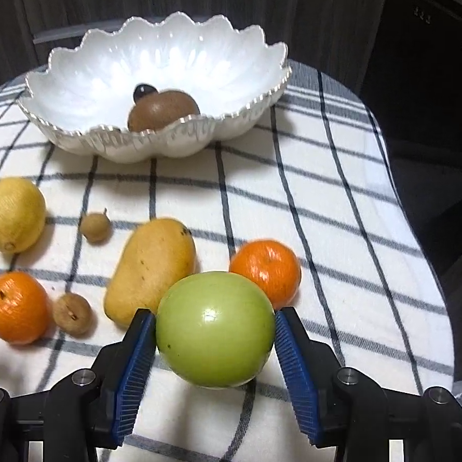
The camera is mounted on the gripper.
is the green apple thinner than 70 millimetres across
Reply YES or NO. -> YES
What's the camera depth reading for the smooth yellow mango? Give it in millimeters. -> 191
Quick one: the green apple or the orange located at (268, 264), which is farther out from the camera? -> orange
